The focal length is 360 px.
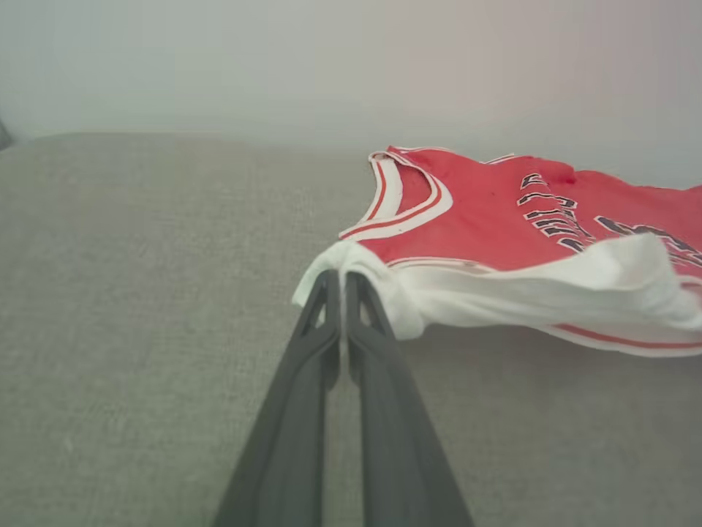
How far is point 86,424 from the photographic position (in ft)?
0.530

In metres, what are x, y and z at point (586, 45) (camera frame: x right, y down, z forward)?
(0.276, -0.256, 0.393)

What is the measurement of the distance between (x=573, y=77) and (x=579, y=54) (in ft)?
0.090

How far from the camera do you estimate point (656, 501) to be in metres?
0.164

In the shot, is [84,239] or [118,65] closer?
[84,239]

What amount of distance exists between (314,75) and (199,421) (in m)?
0.414

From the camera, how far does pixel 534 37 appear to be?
39.2 centimetres

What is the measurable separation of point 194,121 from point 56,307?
1.237ft

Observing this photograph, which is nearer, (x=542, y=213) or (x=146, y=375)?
(x=146, y=375)

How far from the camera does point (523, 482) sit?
0.541 feet

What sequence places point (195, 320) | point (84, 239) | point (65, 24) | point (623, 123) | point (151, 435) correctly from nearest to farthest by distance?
point (151, 435)
point (195, 320)
point (84, 239)
point (65, 24)
point (623, 123)

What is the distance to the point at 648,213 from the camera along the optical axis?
1.125ft

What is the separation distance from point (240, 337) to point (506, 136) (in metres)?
0.452

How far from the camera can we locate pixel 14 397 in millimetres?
166

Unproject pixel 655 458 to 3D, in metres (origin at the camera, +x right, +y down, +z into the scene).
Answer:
(0.158, 0.102, 0.177)

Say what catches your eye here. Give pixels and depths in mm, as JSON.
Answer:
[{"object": "pale wall", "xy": [363, 66], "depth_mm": 430}]

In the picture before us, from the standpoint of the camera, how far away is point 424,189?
0.318 metres

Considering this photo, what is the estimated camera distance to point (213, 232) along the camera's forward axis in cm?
25.0
